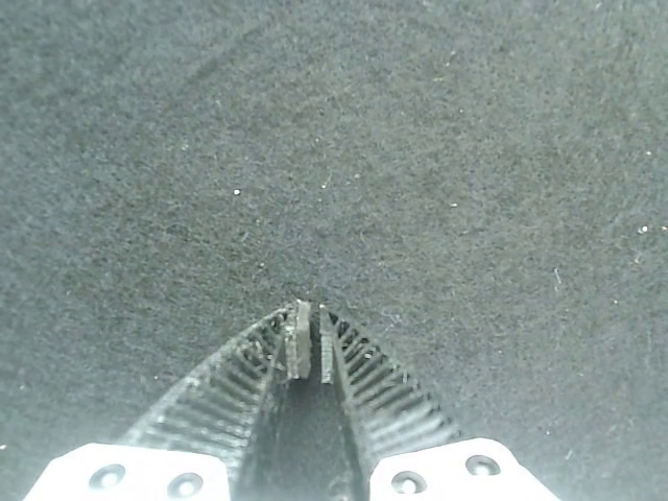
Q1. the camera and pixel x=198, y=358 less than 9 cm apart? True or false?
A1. false

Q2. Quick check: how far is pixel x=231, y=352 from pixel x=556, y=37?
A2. 12.7 cm

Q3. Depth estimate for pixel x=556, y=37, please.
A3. 13.9 cm

